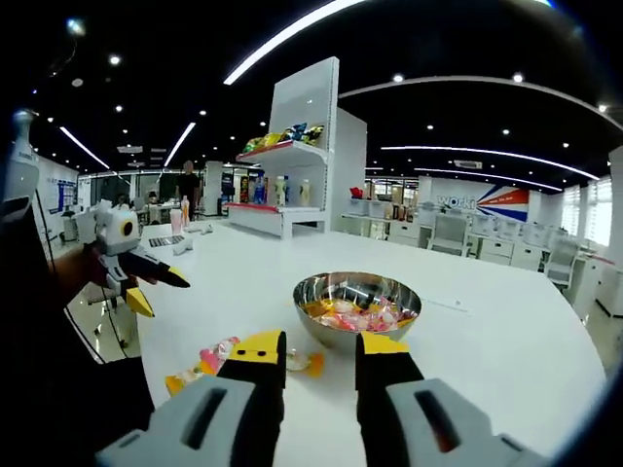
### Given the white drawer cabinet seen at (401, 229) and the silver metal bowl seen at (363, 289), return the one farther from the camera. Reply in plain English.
The white drawer cabinet sits farther back.

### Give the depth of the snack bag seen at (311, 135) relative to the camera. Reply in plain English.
120.4 cm or so.

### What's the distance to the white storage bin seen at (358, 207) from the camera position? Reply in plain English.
294.9 cm from the camera.

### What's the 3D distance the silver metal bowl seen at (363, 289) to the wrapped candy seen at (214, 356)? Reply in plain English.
Close to 27.9 cm.

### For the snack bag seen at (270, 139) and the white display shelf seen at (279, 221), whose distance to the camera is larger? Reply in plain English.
It would be the snack bag.

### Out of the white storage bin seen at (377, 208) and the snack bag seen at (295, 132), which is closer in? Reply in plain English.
Pretty sure it's the snack bag.

